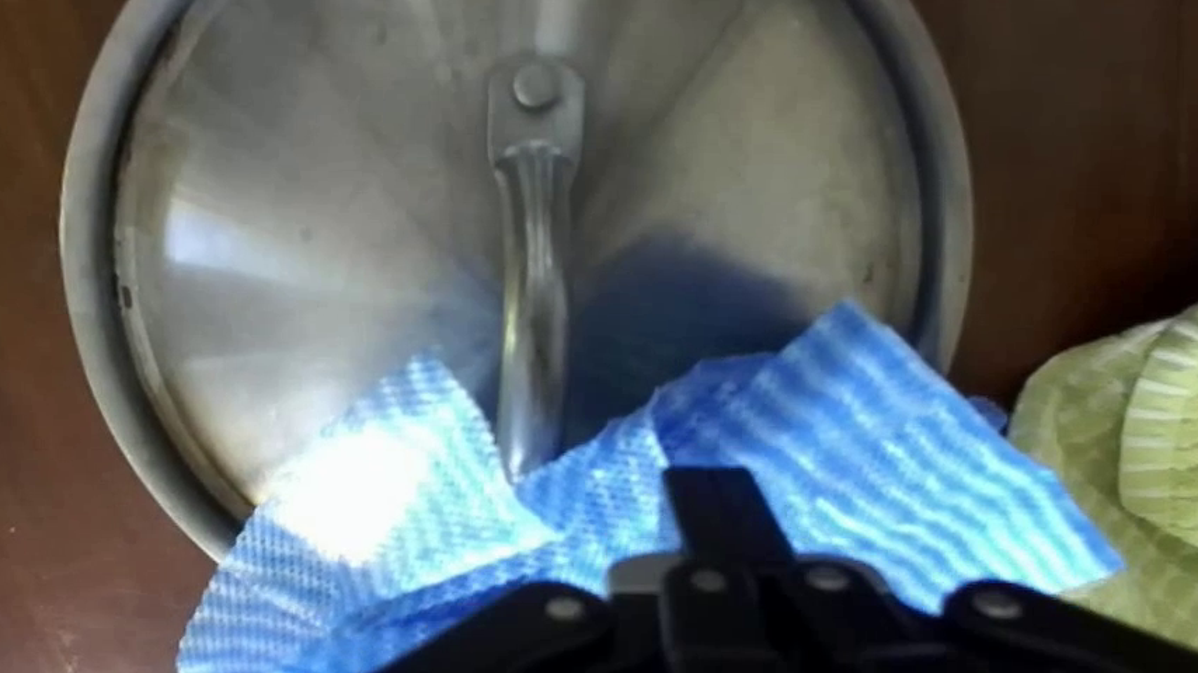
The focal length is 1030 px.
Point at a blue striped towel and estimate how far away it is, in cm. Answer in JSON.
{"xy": [396, 532], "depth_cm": 18.6}
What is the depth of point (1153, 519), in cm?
31.8
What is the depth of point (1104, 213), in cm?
31.1
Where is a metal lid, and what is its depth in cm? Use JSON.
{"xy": [539, 143], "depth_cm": 19.4}
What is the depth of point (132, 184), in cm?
21.1
